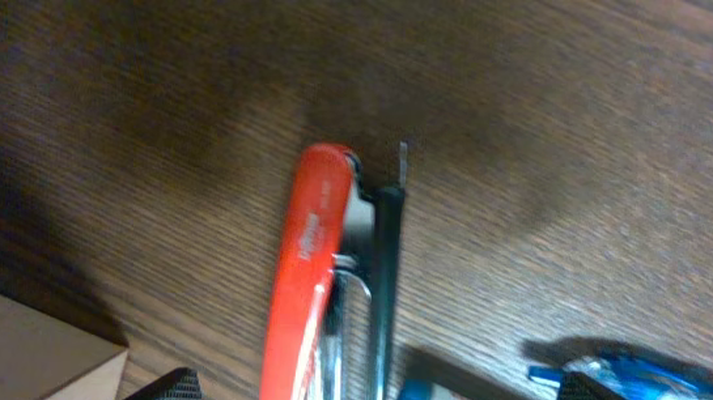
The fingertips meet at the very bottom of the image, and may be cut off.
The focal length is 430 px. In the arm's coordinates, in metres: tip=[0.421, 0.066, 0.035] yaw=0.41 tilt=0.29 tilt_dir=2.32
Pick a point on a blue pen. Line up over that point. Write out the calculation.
Blue pen: at (674, 394)
Where the gripper would land: (390, 338)
Offset right in the image ≈ 0.084 m
Offset up in the image ≈ -0.018 m
Image right, in the arm's axes = (cos(yaw), sin(yaw)) = (cos(0.41), sin(0.41)) = (0.917, 0.399)
Image up, in the arm's axes = (-sin(yaw), cos(yaw)) = (-0.399, 0.917)
Move = offset right × image right + offset up × image up = 0.084 × (0.917, 0.399) + (-0.018) × (-0.399, 0.917) = (0.084, 0.017) m
New position = tip + move = (0.421, 0.066) + (0.084, 0.017) = (0.505, 0.083) m
Length of the move = √(0.084² + 0.017²) = 0.086 m
Lined up before the move (within 0.02 m)? 0.086 ≥ 0.02, so no
